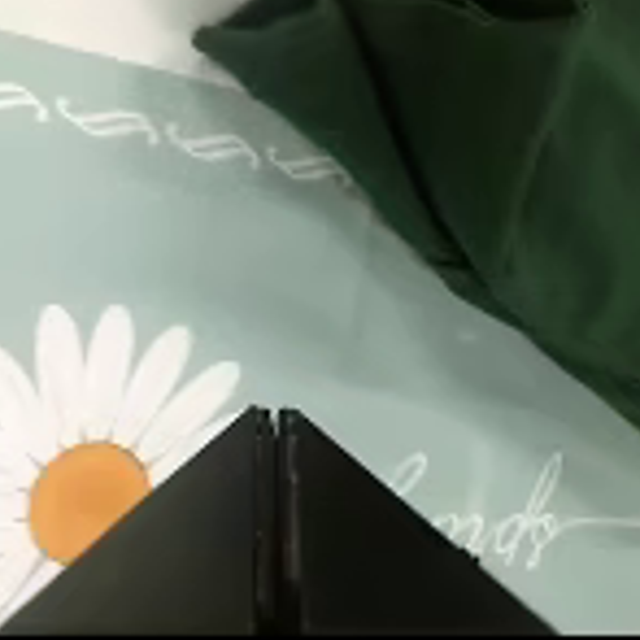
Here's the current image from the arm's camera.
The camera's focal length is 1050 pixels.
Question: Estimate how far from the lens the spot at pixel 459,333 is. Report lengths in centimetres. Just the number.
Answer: 37

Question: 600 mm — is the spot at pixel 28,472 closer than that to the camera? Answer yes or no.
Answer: yes

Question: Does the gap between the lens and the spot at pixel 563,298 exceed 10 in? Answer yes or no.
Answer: yes

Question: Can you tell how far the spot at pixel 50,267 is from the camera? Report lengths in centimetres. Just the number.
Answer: 30

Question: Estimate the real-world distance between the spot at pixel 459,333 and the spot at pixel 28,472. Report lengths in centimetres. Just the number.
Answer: 16

